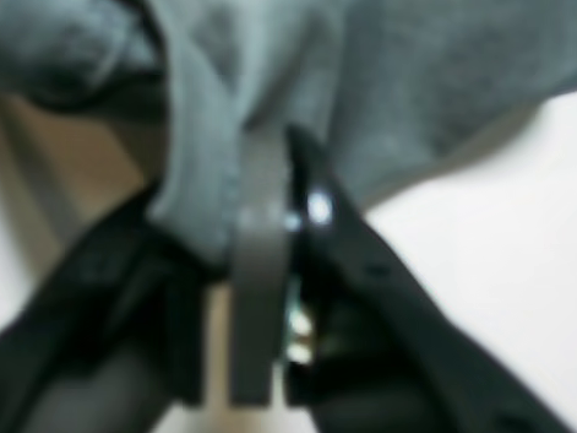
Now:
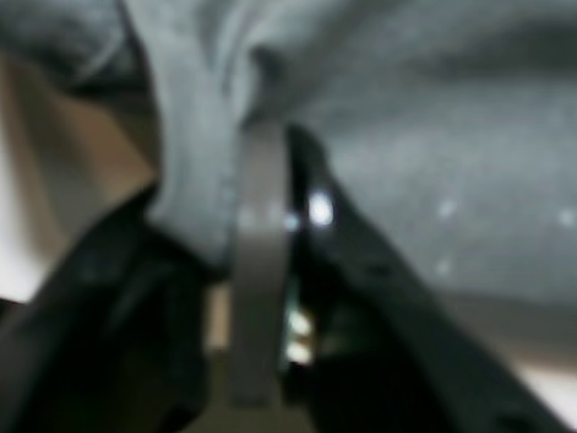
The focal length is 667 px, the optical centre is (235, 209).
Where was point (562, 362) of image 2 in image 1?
out of view
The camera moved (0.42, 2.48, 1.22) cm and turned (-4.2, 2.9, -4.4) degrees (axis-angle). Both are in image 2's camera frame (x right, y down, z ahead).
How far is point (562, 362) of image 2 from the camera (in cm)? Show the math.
Match in image 1: out of view, so can't triangulate
Estimated depth ≈ 14.0 cm
